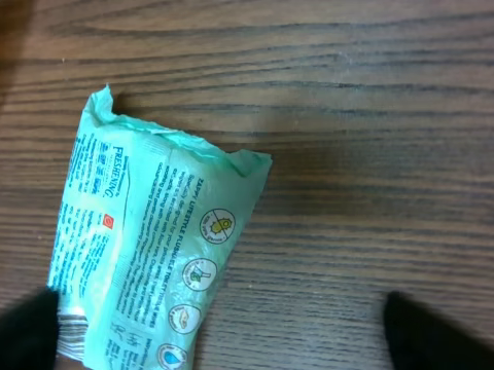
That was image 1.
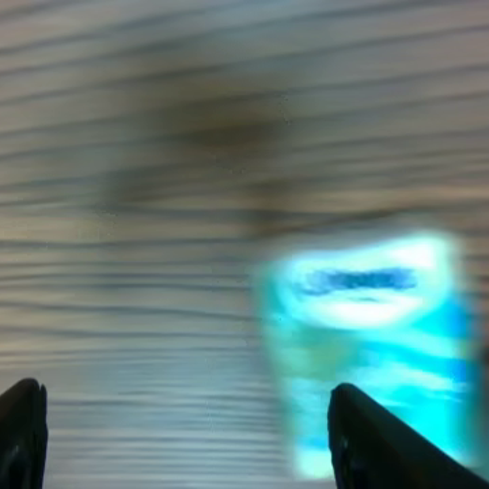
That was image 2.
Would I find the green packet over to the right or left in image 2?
right

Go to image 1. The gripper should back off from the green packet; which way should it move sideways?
right

